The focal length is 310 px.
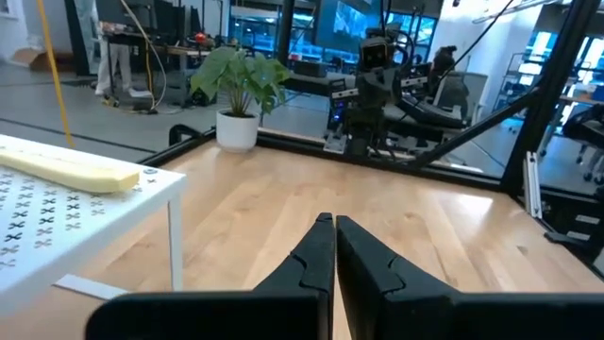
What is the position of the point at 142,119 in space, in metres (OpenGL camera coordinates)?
(-2.095, 0.690, -3.919)

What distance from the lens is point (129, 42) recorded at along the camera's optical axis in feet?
13.541

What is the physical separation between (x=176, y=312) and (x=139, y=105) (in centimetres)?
495.5

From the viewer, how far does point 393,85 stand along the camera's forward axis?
21.09 inches

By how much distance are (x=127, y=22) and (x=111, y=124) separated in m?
1.516

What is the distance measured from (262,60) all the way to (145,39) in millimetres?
4385

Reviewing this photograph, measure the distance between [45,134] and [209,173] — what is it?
11.110 feet

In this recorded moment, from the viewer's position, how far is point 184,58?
4642mm

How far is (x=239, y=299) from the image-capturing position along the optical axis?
3.6 cm

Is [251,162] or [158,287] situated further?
[251,162]

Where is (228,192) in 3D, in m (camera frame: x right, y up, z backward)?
(-0.128, -0.032, -0.517)

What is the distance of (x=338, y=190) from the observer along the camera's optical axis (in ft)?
1.934

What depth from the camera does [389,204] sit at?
22.15 inches

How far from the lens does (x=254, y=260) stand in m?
0.364

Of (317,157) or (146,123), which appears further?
(146,123)

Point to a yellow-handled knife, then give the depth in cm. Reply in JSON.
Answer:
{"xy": [70, 169], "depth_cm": 19.7}

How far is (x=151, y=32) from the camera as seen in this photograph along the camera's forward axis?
422.8 centimetres

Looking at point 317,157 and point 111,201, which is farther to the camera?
point 317,157
